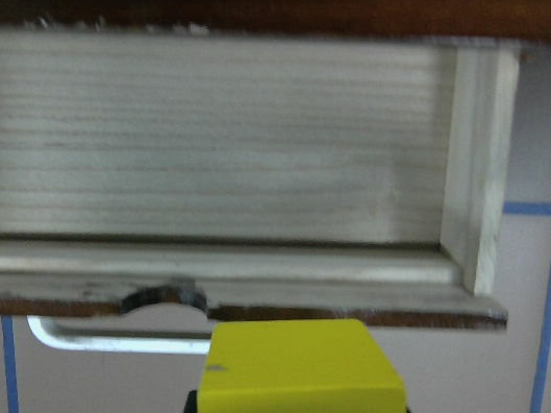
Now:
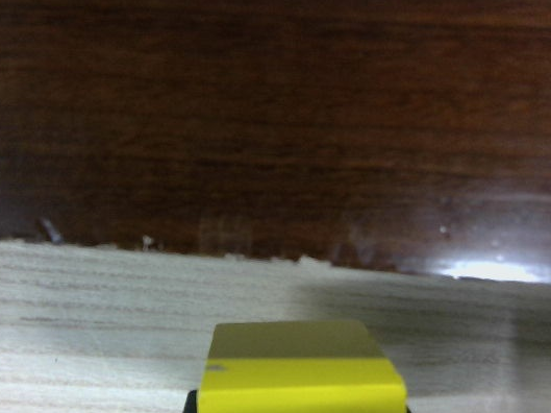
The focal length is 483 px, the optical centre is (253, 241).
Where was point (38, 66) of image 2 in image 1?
out of view
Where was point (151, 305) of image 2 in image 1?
[133, 131]
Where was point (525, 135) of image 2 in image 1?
out of view
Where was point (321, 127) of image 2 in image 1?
out of view
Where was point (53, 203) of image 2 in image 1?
[49, 7]
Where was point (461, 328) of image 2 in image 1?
[357, 139]
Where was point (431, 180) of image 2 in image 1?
out of view
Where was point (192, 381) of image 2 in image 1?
[165, 186]
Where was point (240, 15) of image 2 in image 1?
out of view
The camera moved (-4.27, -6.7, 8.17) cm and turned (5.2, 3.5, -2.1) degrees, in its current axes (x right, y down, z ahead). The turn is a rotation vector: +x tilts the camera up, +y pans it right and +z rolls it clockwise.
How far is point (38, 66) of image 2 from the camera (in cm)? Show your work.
Same point in image 1: out of view, so can't triangulate
Depth by eye ~ 10.1 cm
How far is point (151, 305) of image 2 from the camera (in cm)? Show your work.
Same point in image 1: (133, 131)
Lens distortion: small
Corrected for the turn = (133, 131) rotated by (-5.2, -3.5, 2.1) degrees = (107, 170)
Disparity in y = 170 - 305 = -135 px
Pixels from centre = 170 - 241 = -71 px
Depth = (focal length * move down - pixels from centre * move ahead) / disparity = (483 * (-6.7) - (-71) * 8.17) / (-135) = (-3236.1 - (-580.07)) / (-135) = -2656.03 / (-135) = 19.7 cm
